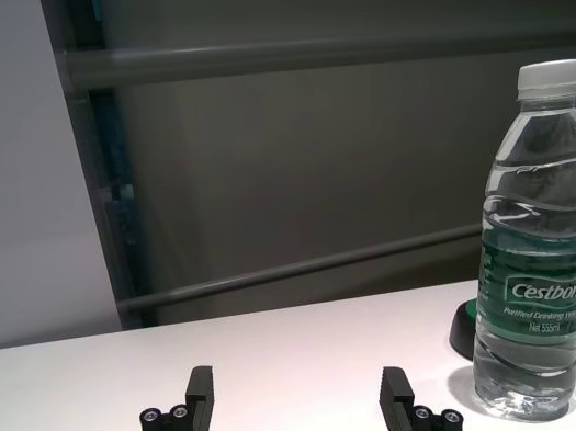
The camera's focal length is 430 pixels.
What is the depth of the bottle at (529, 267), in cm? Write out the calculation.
Actual size ≈ 22.9 cm
Opposite edges: (505, 417), (563, 60)
Apparent size = √((563 − 505)² + (417 − 60)²) = 362 px
Distance = focal length × actual size / apparent size = 430 × 22.9 / 362 = 27.2 cm
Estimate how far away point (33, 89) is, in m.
0.423
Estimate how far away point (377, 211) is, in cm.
96.2
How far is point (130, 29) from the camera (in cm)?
70.4
